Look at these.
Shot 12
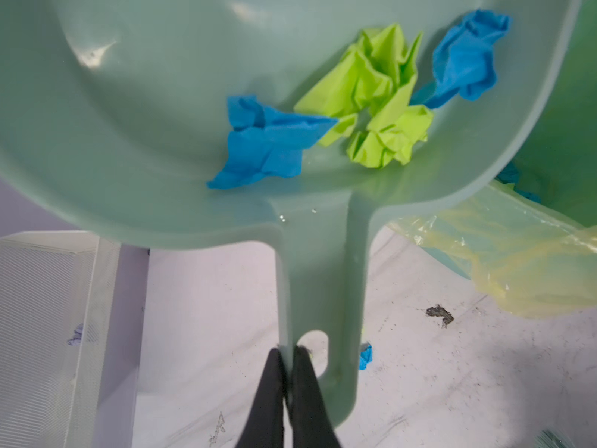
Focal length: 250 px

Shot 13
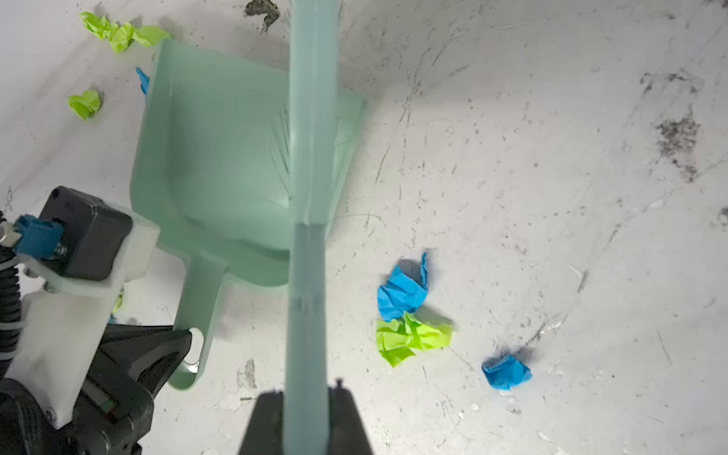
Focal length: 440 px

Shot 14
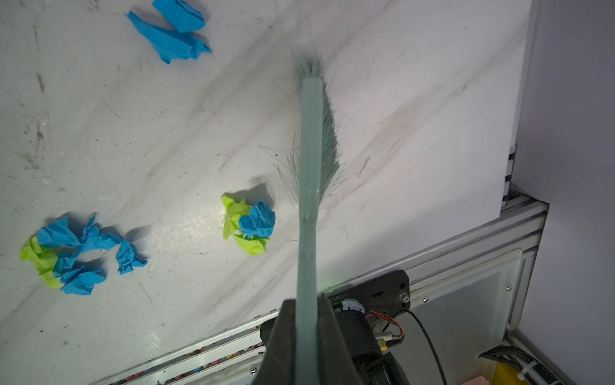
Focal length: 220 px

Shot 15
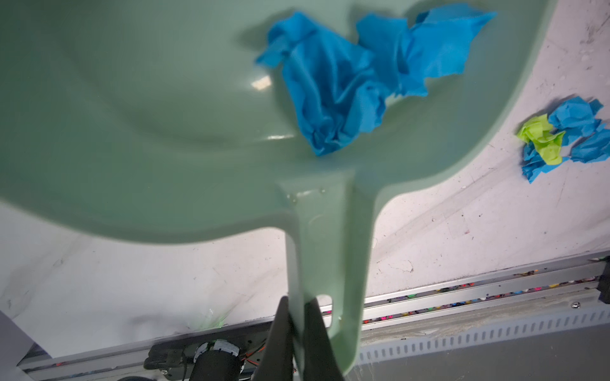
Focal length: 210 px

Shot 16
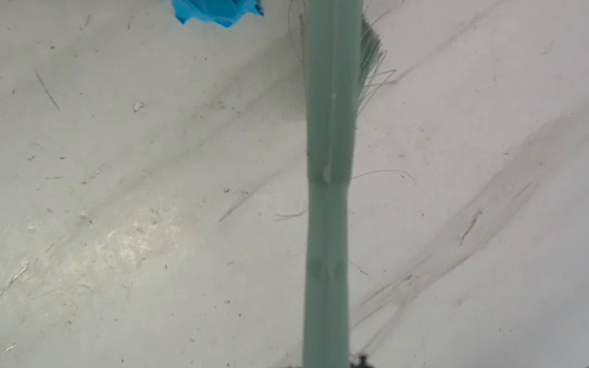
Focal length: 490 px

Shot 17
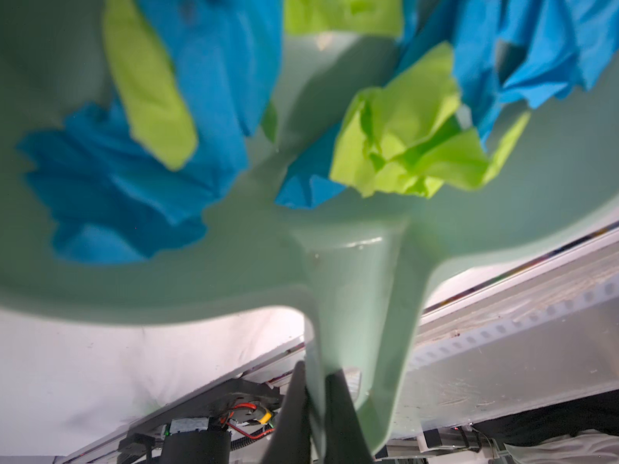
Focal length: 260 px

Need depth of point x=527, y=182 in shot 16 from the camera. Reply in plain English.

I'd say 0.269 meters.

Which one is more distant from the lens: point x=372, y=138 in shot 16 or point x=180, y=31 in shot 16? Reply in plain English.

That's point x=372, y=138 in shot 16.

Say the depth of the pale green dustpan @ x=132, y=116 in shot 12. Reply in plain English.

Its depth is about 0.075 meters.

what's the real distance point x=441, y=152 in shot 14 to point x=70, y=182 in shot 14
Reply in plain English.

My estimate is 0.333 meters.

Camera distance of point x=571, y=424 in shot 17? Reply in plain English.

The depth is 0.657 meters.

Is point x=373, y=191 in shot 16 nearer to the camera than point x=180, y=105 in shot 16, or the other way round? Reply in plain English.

Point x=180, y=105 in shot 16 sits closer.

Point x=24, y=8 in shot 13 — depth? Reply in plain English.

0.417 meters, roughly.

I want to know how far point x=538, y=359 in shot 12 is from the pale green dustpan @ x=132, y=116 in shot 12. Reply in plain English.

Around 0.443 meters.

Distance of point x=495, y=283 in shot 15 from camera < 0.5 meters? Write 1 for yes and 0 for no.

1

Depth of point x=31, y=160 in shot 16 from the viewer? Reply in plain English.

It's roughly 0.183 meters from the lens.

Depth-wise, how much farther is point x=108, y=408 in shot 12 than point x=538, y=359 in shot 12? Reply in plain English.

Looks like 0.139 meters.

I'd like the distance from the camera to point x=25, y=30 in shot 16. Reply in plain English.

Roughly 0.167 meters from the viewpoint.

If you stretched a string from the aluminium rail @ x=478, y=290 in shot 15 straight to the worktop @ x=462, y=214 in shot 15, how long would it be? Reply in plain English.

I'd say 0.122 meters.

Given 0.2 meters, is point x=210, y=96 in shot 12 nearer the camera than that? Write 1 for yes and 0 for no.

1

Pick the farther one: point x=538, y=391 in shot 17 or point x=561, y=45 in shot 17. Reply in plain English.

Point x=538, y=391 in shot 17 is further.

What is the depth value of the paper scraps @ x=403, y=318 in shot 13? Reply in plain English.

0.267 meters.

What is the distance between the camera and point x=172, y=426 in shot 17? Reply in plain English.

Its depth is about 0.234 meters.

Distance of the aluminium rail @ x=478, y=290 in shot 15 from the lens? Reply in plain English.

0.277 meters.

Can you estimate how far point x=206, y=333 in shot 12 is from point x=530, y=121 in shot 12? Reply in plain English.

Roughly 0.483 meters.

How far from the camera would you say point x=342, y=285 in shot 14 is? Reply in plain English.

The depth is 0.268 meters.

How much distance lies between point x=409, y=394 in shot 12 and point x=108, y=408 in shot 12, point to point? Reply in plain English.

Straight line: 0.513 meters.

